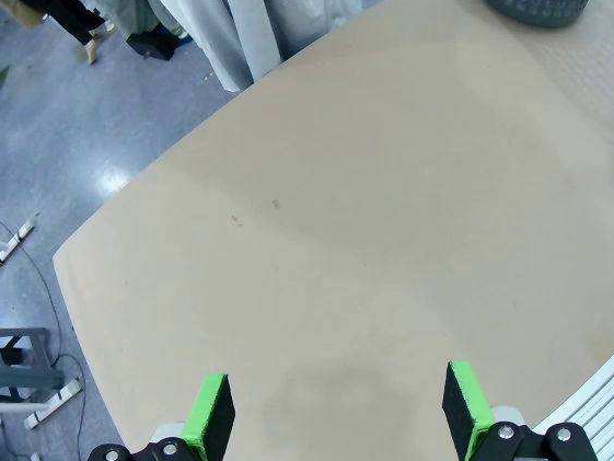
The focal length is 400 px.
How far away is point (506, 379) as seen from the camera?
0.372m

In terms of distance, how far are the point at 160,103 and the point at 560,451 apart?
79.26 inches

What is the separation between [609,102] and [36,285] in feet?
7.601

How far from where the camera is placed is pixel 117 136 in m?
1.819

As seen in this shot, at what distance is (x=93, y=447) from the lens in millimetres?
1430

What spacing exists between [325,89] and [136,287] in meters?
0.383

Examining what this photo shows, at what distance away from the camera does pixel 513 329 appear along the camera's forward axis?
386 millimetres

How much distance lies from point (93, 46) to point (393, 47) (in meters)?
2.183

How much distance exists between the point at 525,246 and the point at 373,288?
185mm

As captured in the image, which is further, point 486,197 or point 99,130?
point 99,130

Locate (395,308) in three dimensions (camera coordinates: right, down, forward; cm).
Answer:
(9.9, 8.6, 42.6)

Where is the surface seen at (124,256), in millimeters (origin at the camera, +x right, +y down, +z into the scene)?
(-267, 37, 536)

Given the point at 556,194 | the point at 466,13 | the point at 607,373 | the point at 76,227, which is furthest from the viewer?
the point at 76,227

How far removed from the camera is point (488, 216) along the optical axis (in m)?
0.426

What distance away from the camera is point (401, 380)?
1.319 feet

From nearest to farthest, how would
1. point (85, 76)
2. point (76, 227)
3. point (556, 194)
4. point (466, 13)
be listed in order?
point (556, 194) → point (466, 13) → point (76, 227) → point (85, 76)

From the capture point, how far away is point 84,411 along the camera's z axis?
1.483 metres

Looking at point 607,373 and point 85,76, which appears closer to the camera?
point 607,373

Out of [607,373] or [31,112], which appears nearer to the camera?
[607,373]

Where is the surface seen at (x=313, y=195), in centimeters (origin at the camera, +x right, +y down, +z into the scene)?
(0.8, -4.3, 48.6)

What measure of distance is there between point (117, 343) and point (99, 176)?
155.6 cm

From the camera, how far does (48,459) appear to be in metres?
1.469

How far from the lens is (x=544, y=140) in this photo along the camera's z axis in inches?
16.98
